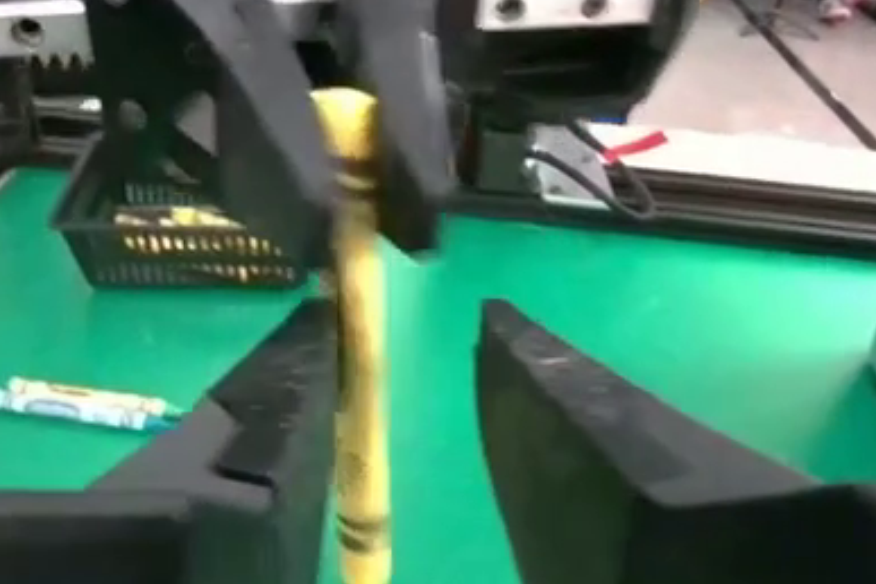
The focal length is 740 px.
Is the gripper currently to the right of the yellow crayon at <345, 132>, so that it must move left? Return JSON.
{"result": true}
